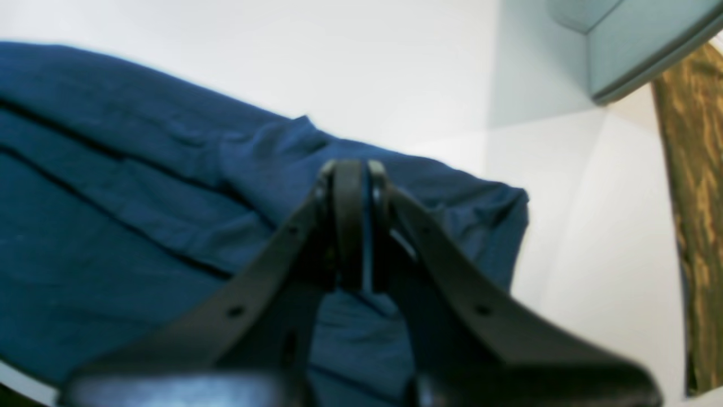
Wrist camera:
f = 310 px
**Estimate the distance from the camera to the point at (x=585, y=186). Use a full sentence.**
Along the camera's viewing axis, the point at (x=585, y=186) is 12.9 inches out.

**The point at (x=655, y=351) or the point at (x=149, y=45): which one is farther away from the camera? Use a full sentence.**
Out of the point at (x=655, y=351) and the point at (x=149, y=45), the one further from the camera is the point at (x=655, y=351).

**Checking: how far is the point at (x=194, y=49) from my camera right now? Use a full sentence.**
The distance from the camera to the point at (x=194, y=49) is 10.3 inches.

